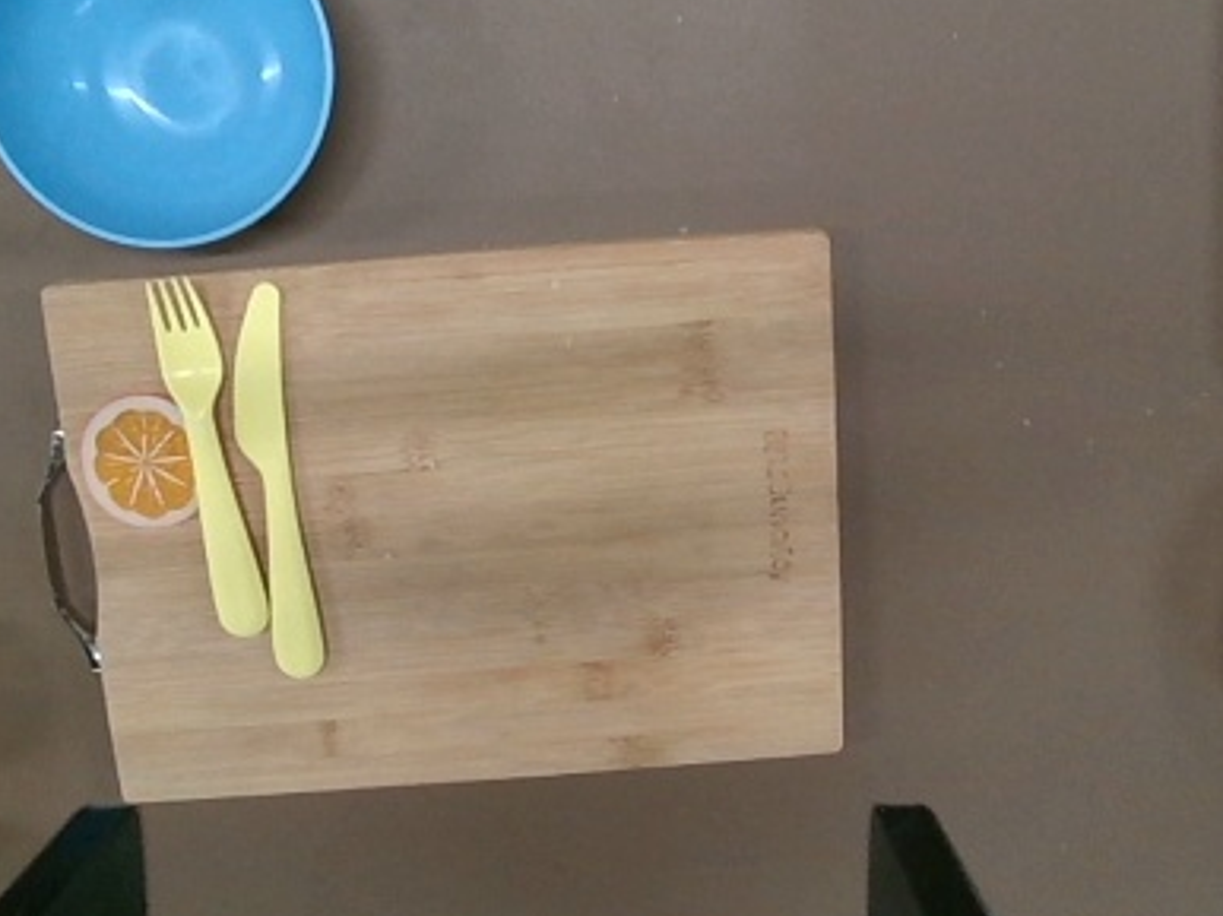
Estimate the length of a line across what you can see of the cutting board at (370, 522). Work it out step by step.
Physical size ~ 32.1 cm
Opposite edges: (92, 542), (835, 491)
Size in the image = sqrt((835 - 92)**2 + (542 - 491)**2) = 745 px
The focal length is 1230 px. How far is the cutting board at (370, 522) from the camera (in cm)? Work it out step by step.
Distance = focal length * physical size / size in the image = 1230 * 32.1 / 745 = 53.0 cm
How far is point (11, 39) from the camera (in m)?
0.462
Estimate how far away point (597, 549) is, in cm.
53.4
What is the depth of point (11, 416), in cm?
53.1
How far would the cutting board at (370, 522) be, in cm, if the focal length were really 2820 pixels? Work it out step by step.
Distance = focal length * physical size / size in the image = 2820 * 32.1 / 745 = 121.5 cm
